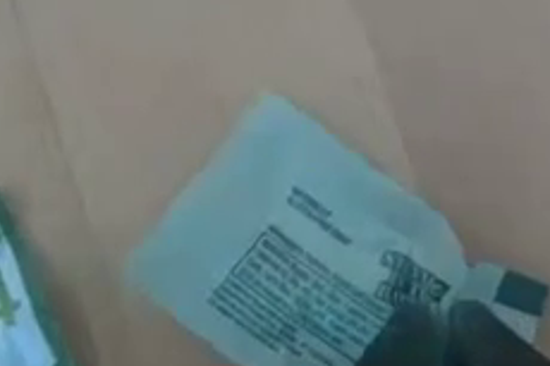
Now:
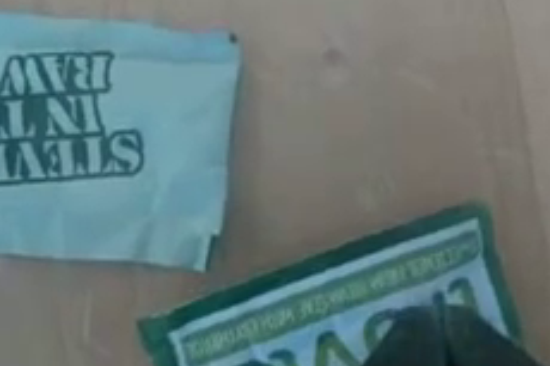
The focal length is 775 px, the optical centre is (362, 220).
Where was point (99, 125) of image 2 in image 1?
out of view
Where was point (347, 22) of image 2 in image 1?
out of view
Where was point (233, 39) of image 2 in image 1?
out of view
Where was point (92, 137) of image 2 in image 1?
out of view
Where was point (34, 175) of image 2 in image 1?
out of view
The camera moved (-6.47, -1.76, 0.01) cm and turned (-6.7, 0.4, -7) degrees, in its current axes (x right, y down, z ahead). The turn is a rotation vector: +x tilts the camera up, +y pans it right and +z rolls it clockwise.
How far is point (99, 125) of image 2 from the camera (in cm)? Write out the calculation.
Match in image 1: out of view, so can't triangulate
Estimated depth ≈ 10.7 cm
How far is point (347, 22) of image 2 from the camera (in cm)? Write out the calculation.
Match in image 1: out of view, so can't triangulate
Estimated depth ≈ 10.6 cm
